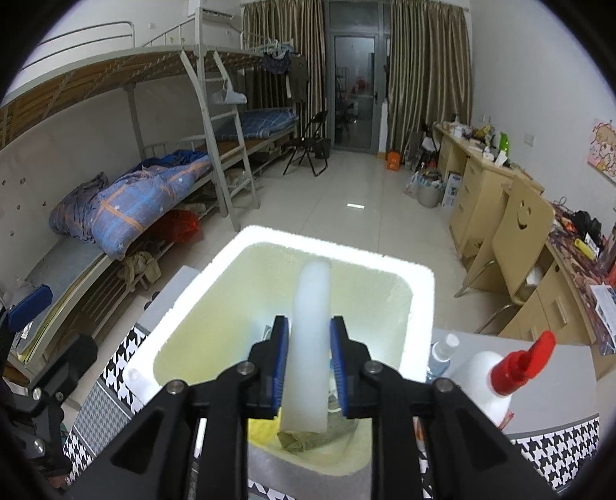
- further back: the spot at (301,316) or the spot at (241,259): the spot at (241,259)
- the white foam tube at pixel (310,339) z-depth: 4.5 in
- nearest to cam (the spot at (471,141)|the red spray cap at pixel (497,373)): the red spray cap at pixel (497,373)
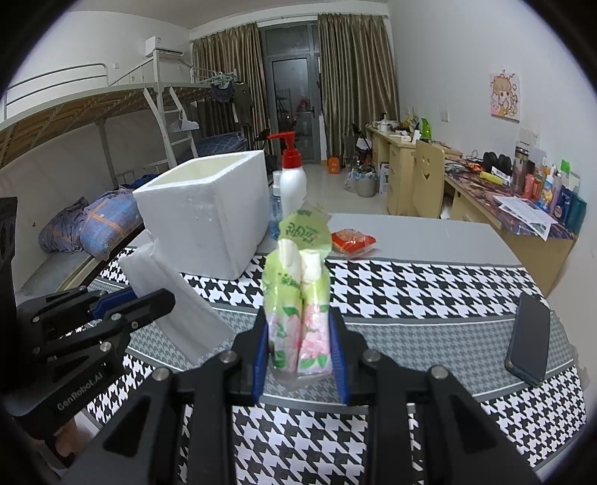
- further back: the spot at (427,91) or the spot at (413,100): the spot at (413,100)
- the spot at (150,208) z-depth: 11.5 in
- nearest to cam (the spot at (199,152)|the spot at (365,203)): the spot at (365,203)
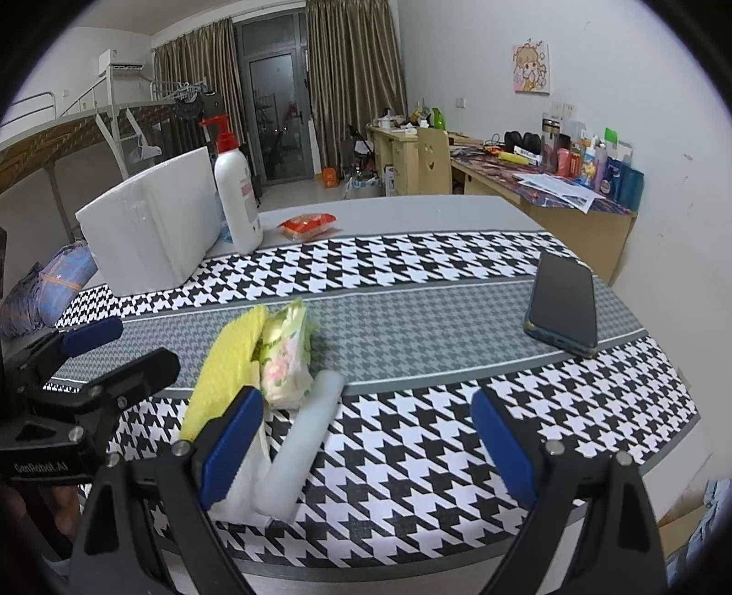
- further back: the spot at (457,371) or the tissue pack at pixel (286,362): the spot at (457,371)
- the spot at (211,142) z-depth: 100.8 in
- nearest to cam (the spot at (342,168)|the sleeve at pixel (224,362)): the sleeve at pixel (224,362)
